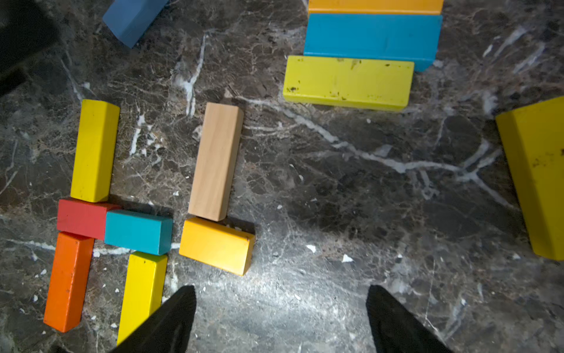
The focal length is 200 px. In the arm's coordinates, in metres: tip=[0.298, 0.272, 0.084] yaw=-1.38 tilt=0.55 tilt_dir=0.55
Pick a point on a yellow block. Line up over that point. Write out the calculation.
Yellow block: pixel (330, 81)
Going straight down, the gripper lands at: (298, 252)
Error right in the picture ≈ 0.025 m
Error up in the picture ≈ 0.124 m
Picture right, in the arm's axes = (cos(yaw), sin(yaw)) = (cos(-1.38), sin(-1.38)) = (0.190, -0.982)
Picture up, in the arm's axes = (-sin(yaw), cos(yaw)) = (0.982, 0.190)
Move = error right × picture right + error up × picture up = 0.025 × (0.190, -0.982) + 0.124 × (0.982, 0.190) = (0.127, -0.001) m
New position = tip + move = (0.298, 0.272) + (0.127, -0.001) = (0.425, 0.271) m
Distance to move = √(0.127² + (-0.001)²) = 0.127 m
Lined up before the move (within 0.02 m)? 0.127 ≥ 0.02, so no
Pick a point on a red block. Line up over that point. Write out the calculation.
Red block: pixel (81, 217)
Going straight down, the gripper lands at: (298, 252)
Error right in the picture ≈ -0.208 m
Error up in the picture ≈ 0.022 m
Picture right, in the arm's axes = (cos(yaw), sin(yaw)) = (cos(-1.38), sin(-1.38)) = (0.190, -0.982)
Picture up, in the arm's axes = (-sin(yaw), cos(yaw)) = (0.982, 0.190)
Move = error right × picture right + error up × picture up = -0.208 × (0.190, -0.982) + 0.022 × (0.982, 0.190) = (-0.018, 0.208) m
New position = tip + move = (0.298, 0.272) + (-0.018, 0.208) = (0.280, 0.480) m
Distance to move = √((-0.018)² + 0.208²) = 0.209 m
Lined up before the move (within 0.02 m)? 0.209 ≥ 0.02, so no
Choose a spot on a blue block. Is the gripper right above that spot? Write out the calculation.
Blue block: pixel (384, 37)
Going straight down, the gripper lands at: (298, 252)
Error right in the picture ≈ 0.063 m
Error up in the picture ≈ 0.149 m
Picture right, in the arm's axes = (cos(yaw), sin(yaw)) = (cos(-1.38), sin(-1.38)) = (0.190, -0.982)
Picture up, in the arm's axes = (-sin(yaw), cos(yaw)) = (0.982, 0.190)
Move = error right × picture right + error up × picture up = 0.063 × (0.190, -0.982) + 0.149 × (0.982, 0.190) = (0.158, -0.034) m
New position = tip + move = (0.298, 0.272) + (0.158, -0.034) = (0.456, 0.238) m
Distance to move = √(0.158² + (-0.034)²) = 0.162 m
Lined up (within 0.02 m)? 0.162 ≥ 0.02, so no
